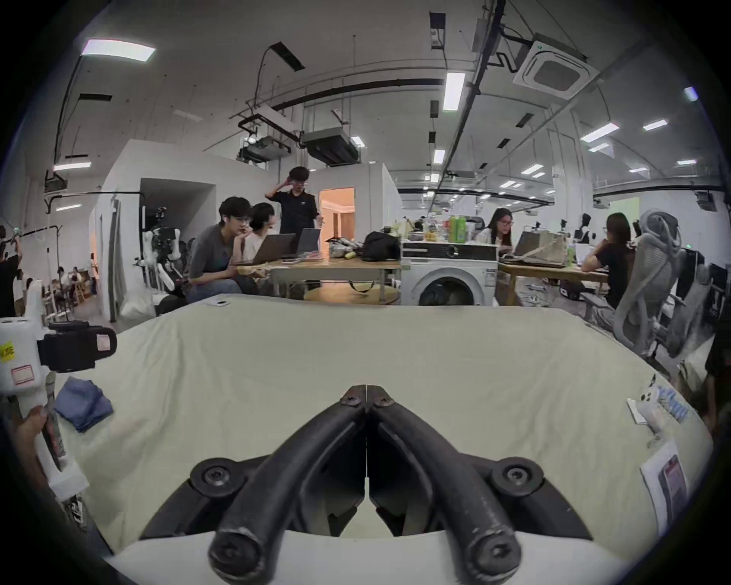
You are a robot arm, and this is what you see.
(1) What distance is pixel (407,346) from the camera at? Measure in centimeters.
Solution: 58.3 centimetres
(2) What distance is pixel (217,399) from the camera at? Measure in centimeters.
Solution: 33.7 centimetres
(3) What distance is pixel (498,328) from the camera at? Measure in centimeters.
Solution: 66.1 centimetres
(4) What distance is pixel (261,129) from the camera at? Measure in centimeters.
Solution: 402.1 centimetres
